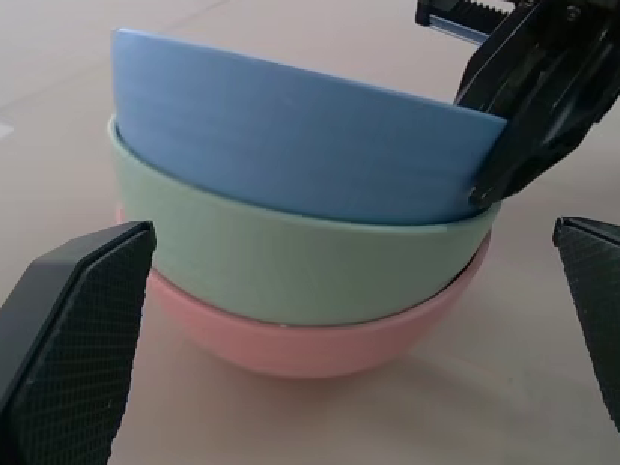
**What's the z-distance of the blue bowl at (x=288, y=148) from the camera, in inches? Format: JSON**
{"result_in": 5.8}

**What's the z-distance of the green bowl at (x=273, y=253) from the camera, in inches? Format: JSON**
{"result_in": 6.4}

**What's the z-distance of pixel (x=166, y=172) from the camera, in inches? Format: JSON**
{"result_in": 6.5}

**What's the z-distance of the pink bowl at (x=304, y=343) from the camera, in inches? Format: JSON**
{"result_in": 7.1}

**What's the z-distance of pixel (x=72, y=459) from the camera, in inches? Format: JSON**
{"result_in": 2.7}

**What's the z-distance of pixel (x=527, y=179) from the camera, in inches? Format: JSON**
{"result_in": 6.8}

